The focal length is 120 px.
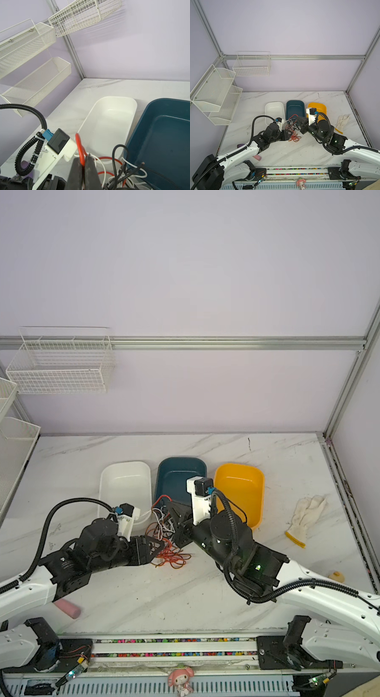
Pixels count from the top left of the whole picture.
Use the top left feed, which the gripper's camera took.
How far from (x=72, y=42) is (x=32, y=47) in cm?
34.3

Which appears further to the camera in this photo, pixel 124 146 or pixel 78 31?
pixel 78 31

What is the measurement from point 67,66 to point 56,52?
0.622 ft

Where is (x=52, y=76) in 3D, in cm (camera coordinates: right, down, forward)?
(-25.0, -10.1, 68.8)

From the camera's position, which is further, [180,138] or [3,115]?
[3,115]

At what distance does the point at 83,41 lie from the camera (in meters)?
0.72

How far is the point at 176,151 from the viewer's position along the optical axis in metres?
0.35

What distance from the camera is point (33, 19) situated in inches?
23.64

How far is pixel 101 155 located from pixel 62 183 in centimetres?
20.3

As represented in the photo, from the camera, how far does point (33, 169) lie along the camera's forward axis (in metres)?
0.20

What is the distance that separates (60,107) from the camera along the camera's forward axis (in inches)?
27.48

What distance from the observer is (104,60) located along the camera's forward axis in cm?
72.4

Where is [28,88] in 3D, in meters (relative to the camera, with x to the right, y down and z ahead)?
(-0.341, -0.032, 0.593)

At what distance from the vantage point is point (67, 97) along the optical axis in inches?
29.91

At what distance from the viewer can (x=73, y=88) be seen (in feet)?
2.83

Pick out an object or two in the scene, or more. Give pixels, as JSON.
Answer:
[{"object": "red cable", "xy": [78, 145]}]

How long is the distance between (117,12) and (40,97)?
480 millimetres
